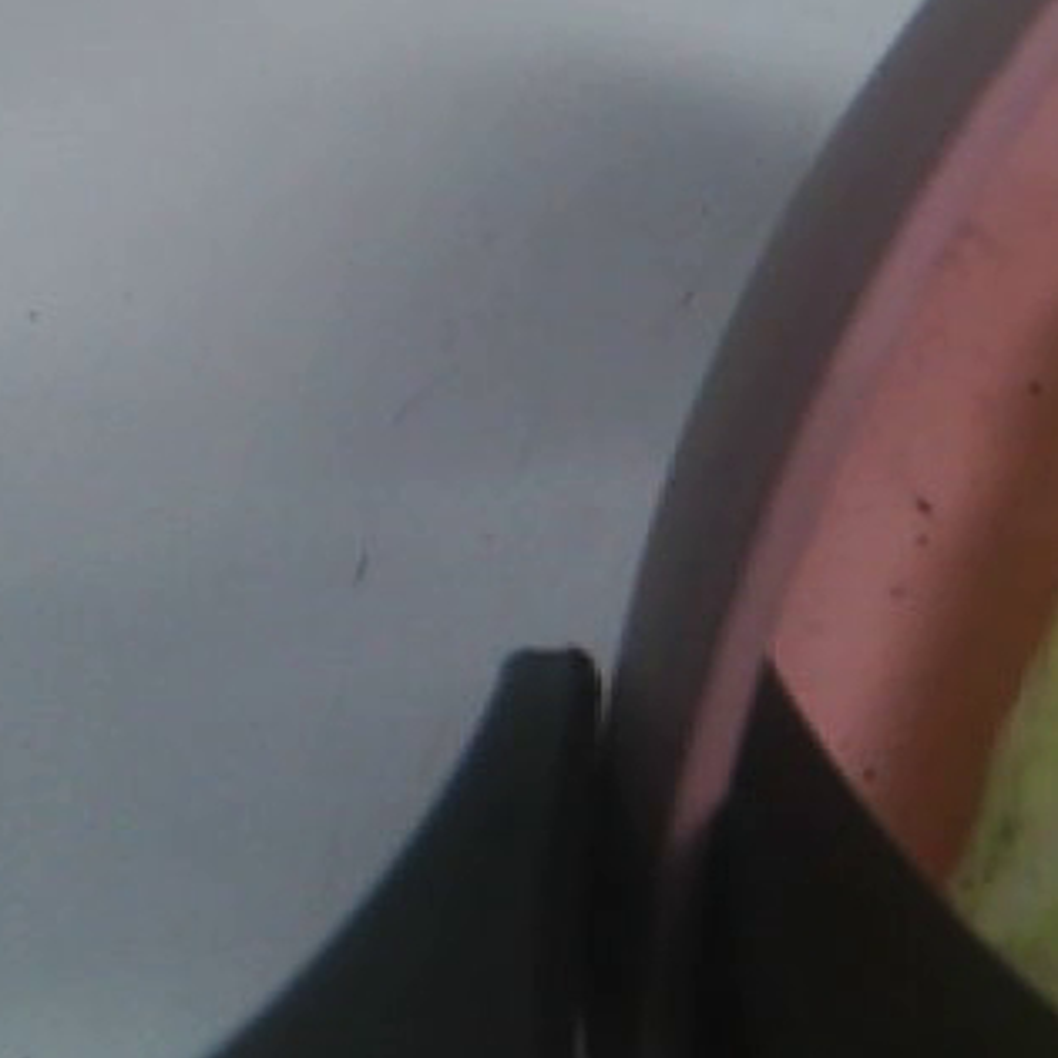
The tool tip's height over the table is 166 mm.
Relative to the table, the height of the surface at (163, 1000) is 0 mm.
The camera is 255 mm above the table.
